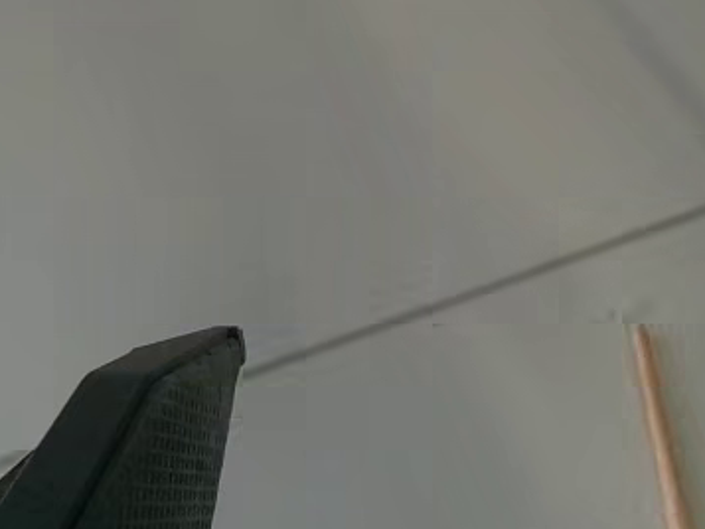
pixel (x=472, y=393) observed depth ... 20.9 cm.
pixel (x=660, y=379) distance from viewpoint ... 21.5 cm.
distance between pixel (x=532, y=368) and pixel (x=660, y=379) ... 3.8 cm.
